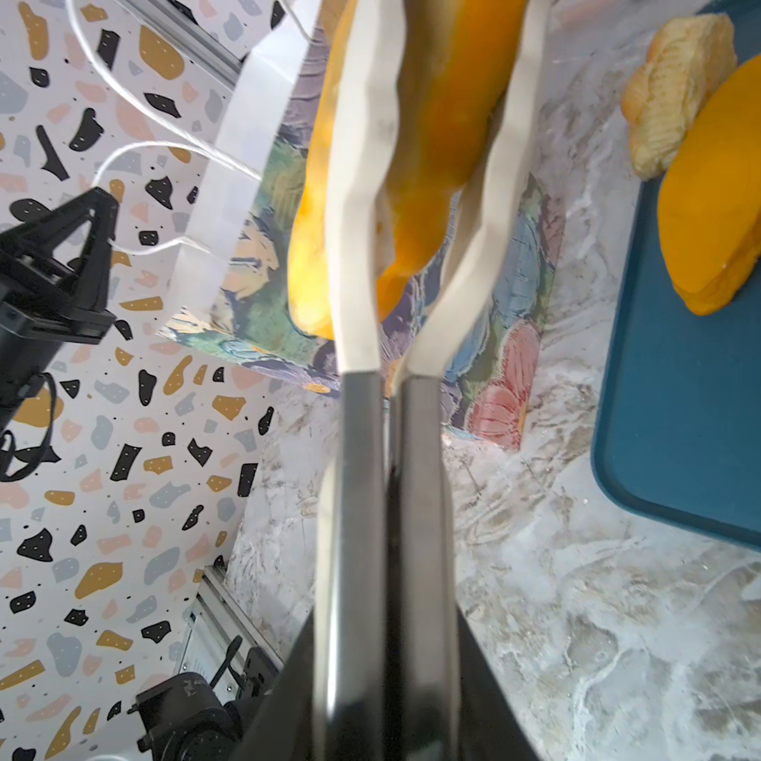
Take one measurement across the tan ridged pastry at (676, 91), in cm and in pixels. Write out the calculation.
Real size ≈ 4.7 cm
Edge pixels: (639, 67), (701, 108)
Size in the image = sqrt((701 - 639)^2 + (108 - 67)^2) = 74 px
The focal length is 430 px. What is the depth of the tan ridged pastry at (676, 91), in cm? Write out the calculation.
Distance = focal length * real size / size in the image = 430 * 4.7 / 74 = 27.3 cm
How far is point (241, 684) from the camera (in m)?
0.533
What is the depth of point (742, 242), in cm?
24.6
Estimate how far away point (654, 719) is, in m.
0.250
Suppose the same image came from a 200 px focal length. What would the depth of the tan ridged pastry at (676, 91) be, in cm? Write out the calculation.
Distance = focal length * real size / size in the image = 200 * 4.7 / 74 = 12.7 cm
